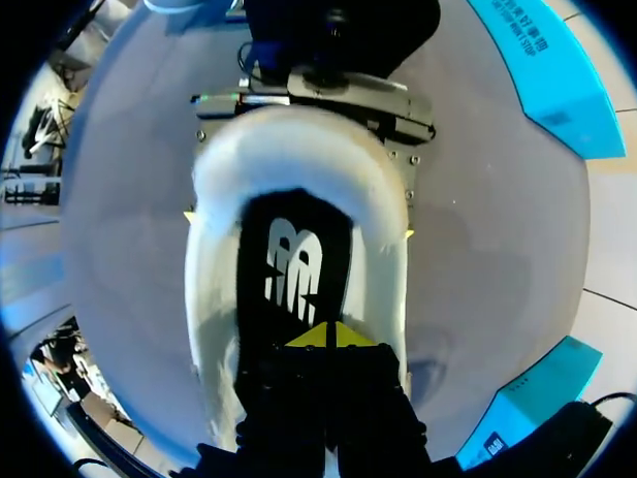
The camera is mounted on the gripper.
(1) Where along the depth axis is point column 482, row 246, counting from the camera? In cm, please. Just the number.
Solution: 15.9
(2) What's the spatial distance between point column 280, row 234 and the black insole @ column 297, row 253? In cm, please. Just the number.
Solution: 1.3
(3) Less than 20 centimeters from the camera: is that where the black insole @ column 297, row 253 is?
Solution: Yes.
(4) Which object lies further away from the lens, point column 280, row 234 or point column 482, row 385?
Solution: point column 482, row 385
